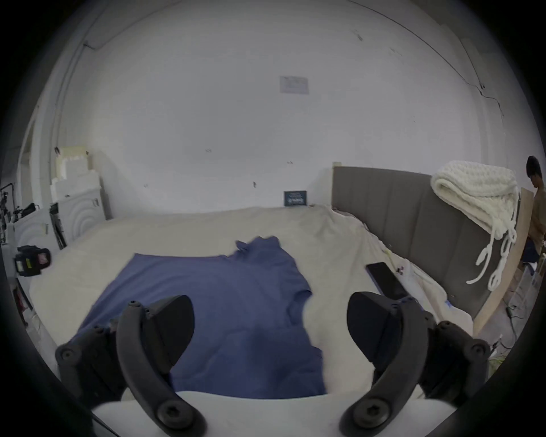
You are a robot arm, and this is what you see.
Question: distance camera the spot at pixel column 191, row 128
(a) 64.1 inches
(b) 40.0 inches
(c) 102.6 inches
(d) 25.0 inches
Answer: (b)

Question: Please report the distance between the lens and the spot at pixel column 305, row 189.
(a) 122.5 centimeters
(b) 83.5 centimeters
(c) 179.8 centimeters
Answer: (a)

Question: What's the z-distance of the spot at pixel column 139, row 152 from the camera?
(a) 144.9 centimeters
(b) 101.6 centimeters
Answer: (b)

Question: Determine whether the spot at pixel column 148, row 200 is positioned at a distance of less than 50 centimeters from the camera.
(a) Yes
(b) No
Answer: (b)

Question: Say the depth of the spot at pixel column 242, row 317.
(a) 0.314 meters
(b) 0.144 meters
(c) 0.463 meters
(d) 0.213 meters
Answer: (a)

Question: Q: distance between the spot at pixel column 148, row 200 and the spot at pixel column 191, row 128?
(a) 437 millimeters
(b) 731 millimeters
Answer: (b)

